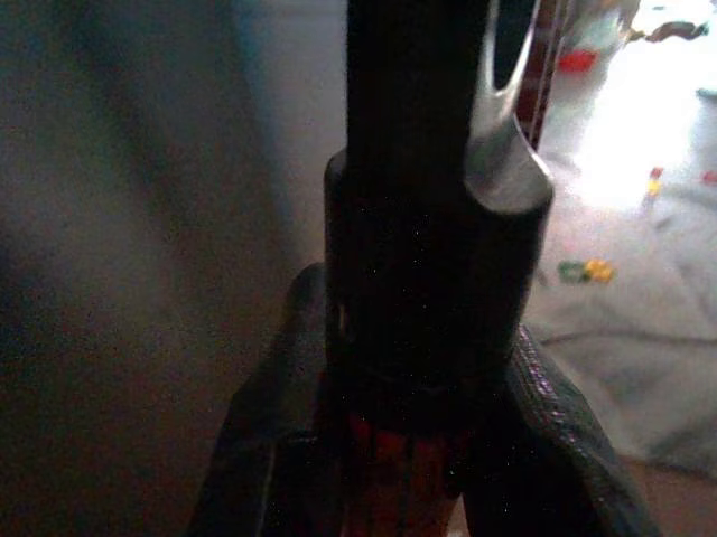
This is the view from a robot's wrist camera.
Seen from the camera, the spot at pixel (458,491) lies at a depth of 73 mm.
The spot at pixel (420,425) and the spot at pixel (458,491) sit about 21 mm from each other.
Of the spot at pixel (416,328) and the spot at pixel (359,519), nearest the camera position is the spot at pixel (416,328).
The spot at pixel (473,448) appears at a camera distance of 66 mm.
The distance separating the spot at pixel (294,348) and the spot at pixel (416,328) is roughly 22 mm.
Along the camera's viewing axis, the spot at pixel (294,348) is 68 mm out.
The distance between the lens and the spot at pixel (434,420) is 61 mm.
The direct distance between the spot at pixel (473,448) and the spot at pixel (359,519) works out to 25 mm.
